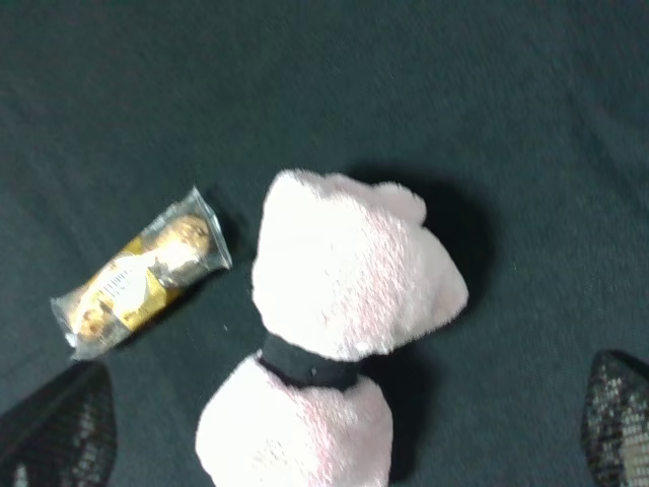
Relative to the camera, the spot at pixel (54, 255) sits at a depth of 43.0 centimeters.
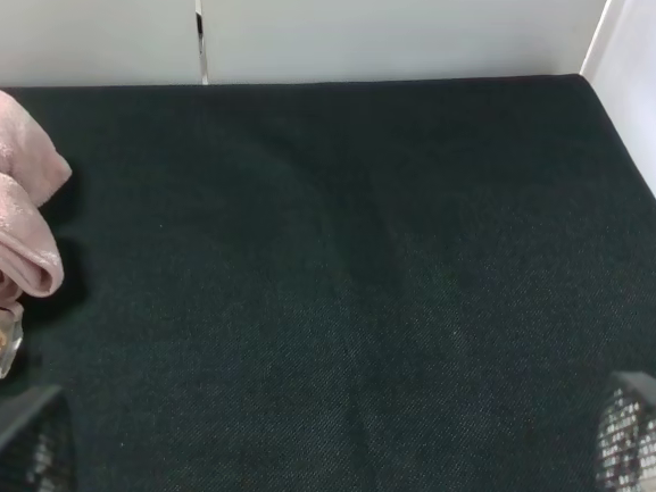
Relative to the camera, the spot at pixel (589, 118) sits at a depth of 66.1 centimeters.
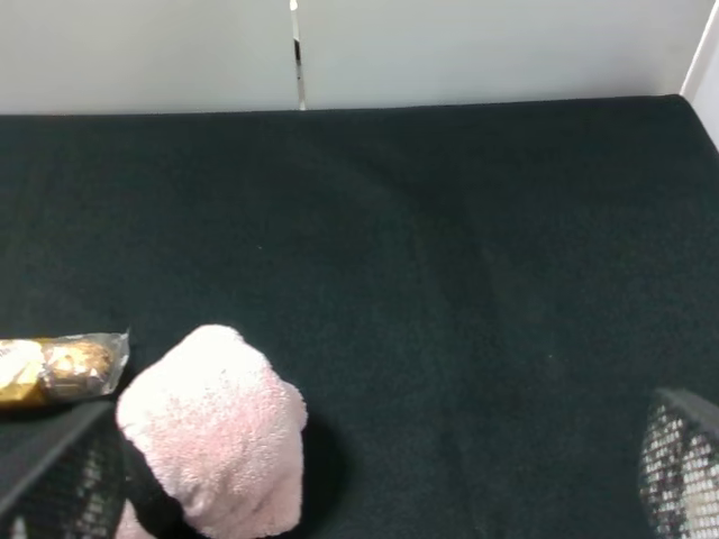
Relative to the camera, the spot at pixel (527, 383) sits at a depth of 45.0 centimeters.
